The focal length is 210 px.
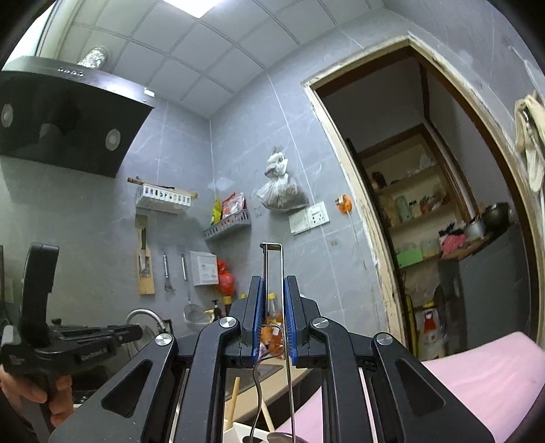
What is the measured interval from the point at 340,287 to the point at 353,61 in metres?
1.098

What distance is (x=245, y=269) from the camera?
101.5 centimetres

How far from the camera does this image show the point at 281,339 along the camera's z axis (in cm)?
67.3

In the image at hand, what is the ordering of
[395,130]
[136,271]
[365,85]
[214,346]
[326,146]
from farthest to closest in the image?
[395,130]
[365,85]
[326,146]
[136,271]
[214,346]

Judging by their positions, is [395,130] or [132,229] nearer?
[132,229]

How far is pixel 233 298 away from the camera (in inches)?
40.55

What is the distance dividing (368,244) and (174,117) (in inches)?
53.41

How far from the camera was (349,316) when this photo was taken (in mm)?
685

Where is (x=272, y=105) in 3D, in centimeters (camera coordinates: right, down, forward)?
(1.3, -69.5, 104.8)

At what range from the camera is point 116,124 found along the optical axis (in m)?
0.501

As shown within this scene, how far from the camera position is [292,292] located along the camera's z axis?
104 millimetres

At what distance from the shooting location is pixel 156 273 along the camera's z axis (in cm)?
78.6

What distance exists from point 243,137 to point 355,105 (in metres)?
1.065

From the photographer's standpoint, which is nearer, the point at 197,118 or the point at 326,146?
the point at 326,146

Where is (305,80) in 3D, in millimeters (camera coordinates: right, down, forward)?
(191, -808, 940)

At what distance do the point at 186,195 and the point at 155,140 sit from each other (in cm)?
44.2

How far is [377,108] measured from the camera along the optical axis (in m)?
1.487

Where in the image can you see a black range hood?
(68, 119)
